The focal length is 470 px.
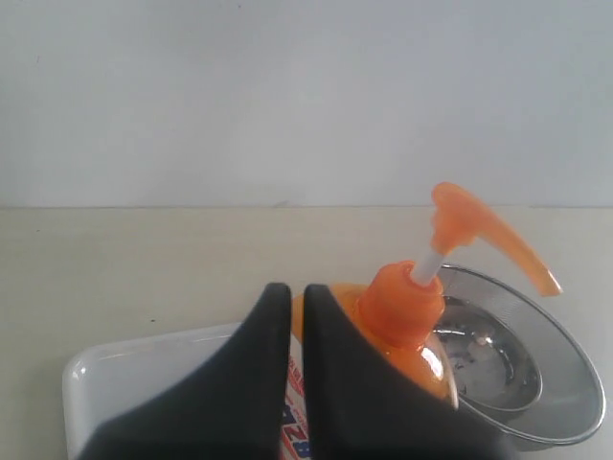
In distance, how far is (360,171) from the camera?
0.72m

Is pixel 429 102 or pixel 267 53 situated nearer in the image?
pixel 267 53

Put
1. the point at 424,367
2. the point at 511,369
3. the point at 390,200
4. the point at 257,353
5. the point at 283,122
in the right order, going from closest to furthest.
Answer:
the point at 257,353 → the point at 424,367 → the point at 511,369 → the point at 283,122 → the point at 390,200

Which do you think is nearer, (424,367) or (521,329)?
(424,367)

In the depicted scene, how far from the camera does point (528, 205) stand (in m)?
0.93

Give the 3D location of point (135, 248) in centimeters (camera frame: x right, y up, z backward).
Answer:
(-19.5, -4.6, -54.6)

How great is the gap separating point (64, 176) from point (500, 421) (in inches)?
19.73

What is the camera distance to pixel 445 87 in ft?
2.21

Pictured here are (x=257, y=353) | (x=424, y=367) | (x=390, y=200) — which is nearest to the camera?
(x=257, y=353)

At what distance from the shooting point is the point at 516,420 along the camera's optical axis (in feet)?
1.33

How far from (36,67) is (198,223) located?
0.25 m

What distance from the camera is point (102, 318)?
1.479 ft

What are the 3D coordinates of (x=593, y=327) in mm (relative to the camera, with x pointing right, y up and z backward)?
(400, -164, -660)

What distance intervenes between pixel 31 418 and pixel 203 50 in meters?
0.37

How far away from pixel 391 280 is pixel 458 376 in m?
0.30

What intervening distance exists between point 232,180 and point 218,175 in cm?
2.2

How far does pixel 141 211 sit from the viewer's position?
0.61m

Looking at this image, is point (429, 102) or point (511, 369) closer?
point (511, 369)

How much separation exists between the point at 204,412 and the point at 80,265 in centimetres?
48.9

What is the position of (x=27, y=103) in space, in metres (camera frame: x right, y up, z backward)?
(-0.274, 0.103, -0.470)

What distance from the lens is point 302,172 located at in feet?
2.20

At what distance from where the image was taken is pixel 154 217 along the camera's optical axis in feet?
1.98

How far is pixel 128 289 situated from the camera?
489 mm
